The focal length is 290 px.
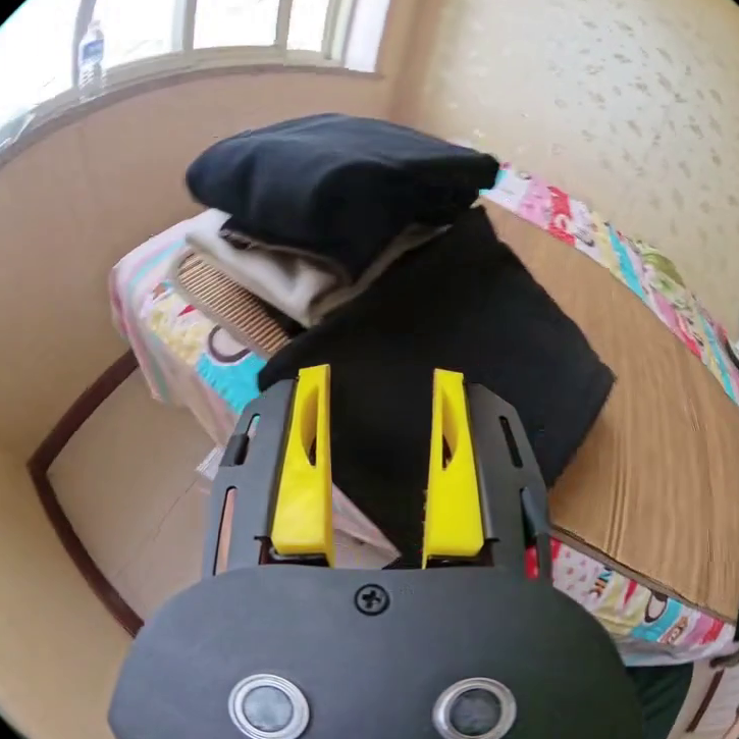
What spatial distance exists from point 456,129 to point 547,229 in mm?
875

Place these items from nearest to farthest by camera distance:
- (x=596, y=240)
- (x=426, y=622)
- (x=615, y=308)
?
(x=426, y=622)
(x=615, y=308)
(x=596, y=240)

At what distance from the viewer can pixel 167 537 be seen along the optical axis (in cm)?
86.0

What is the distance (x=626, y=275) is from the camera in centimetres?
73.8

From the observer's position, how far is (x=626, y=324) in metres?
0.549

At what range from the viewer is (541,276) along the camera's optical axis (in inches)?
22.41

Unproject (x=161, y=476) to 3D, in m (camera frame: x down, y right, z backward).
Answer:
(0.435, -0.874, -0.974)

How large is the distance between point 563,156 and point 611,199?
0.330 metres

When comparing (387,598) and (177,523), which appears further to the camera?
(177,523)

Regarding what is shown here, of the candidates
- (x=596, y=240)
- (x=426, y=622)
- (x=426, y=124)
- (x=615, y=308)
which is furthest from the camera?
(x=426, y=124)

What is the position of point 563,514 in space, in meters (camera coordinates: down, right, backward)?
(0.179, 0.238, -0.279)

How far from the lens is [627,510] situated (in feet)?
0.940

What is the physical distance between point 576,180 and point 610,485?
1479 millimetres

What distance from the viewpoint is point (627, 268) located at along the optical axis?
786 millimetres

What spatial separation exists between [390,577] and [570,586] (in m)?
0.381

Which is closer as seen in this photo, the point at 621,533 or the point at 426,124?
the point at 621,533

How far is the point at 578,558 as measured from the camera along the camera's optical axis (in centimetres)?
24.9

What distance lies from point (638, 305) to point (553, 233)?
35.3 centimetres

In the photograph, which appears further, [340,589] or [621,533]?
[621,533]

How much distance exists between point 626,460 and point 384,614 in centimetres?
51.1

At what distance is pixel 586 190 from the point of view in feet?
3.342

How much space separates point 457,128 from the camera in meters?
1.124

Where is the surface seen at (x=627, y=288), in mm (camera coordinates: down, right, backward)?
(-267, 823, -675)
